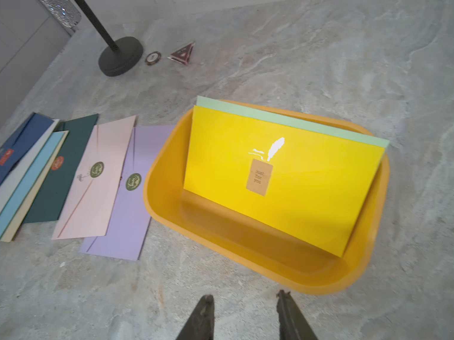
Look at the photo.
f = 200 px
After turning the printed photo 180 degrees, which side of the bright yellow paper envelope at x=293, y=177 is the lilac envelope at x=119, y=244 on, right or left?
right
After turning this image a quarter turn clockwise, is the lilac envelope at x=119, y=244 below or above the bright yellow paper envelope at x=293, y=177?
above
